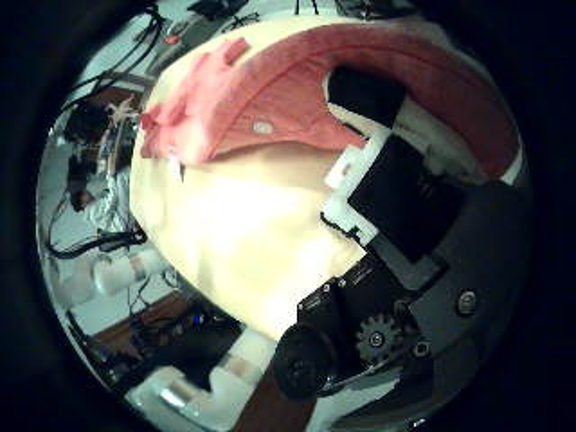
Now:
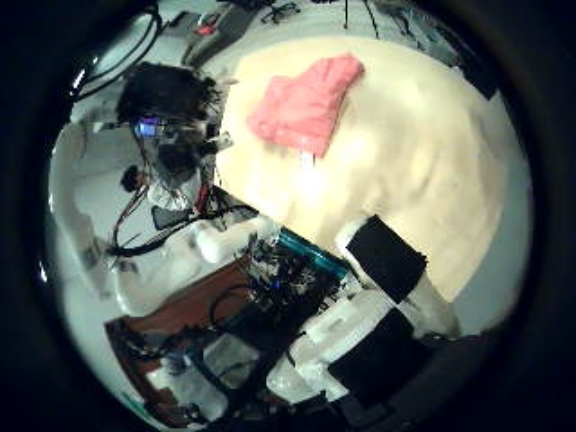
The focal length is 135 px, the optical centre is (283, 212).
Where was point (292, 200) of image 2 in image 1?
[167, 233]
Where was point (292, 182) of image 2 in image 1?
[164, 211]
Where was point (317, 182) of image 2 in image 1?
[179, 212]
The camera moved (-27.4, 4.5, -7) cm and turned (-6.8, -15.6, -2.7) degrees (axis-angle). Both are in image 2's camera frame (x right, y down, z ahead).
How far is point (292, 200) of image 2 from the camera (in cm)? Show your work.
In image 1: (167, 233)
Lens distortion: too large to triangulate
Depth by eye: about 47.1 cm
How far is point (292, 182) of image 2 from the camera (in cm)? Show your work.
In image 1: (164, 211)
Lens distortion: too large to triangulate
Depth by eye: about 45.6 cm
